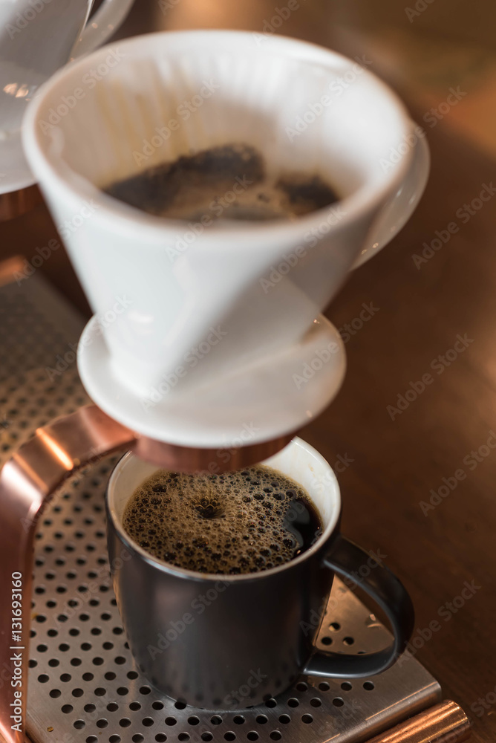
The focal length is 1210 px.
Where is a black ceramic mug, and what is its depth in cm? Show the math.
Pixel: (245, 608)
Opposite edges: (120, 608), (408, 597)
Span in the image = √((408 − 120)² + (608 − 597)²) = 288 px
Physical span ≈ 10.6 cm
Depth = focal length × physical span ÷ span in the image = 1210 × 10.6 ÷ 288 = 44.5 cm
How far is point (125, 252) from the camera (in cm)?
31.7
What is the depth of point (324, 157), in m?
0.35
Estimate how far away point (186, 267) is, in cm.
31.4
